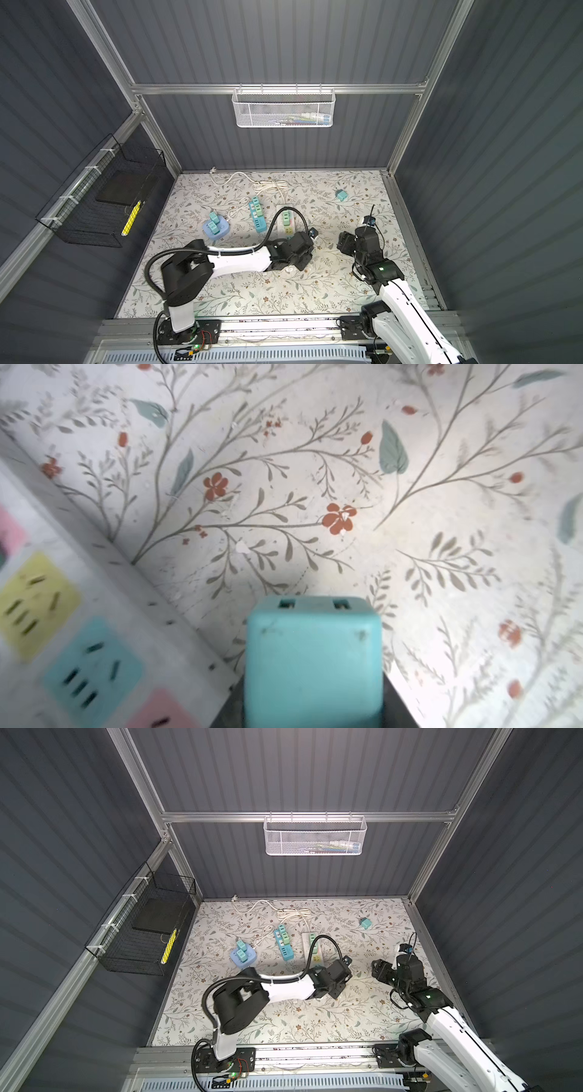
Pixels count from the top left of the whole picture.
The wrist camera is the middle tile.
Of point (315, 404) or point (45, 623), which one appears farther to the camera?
point (315, 404)

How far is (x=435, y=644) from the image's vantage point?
0.420ft

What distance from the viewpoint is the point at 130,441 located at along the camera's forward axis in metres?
0.168

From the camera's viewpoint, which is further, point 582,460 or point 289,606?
point 582,460

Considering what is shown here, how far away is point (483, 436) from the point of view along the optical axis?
0.140 metres

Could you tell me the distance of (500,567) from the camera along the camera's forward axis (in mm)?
129

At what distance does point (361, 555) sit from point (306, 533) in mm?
33

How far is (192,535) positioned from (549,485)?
0.205 m

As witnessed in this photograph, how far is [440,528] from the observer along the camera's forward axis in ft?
0.446

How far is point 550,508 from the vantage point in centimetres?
13.0

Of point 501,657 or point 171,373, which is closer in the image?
point 501,657

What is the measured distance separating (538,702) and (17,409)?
0.346m

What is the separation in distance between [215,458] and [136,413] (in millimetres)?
62

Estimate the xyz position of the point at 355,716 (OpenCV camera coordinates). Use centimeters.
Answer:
(1.9, 4.5, 7.2)

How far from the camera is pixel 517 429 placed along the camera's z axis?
0.138 meters

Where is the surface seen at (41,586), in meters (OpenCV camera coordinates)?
(-0.113, 0.017, 0.126)

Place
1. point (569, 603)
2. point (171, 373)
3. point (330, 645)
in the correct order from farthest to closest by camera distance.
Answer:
point (171, 373), point (569, 603), point (330, 645)

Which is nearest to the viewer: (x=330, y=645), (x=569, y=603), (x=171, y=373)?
(x=330, y=645)

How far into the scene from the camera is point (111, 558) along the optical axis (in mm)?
140

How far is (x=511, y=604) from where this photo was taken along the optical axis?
0.412 feet

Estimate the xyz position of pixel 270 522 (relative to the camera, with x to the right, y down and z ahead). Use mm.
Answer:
(-11, -13, 149)

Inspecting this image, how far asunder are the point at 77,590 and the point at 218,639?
2.61 inches

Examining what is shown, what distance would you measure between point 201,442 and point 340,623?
13.9 centimetres
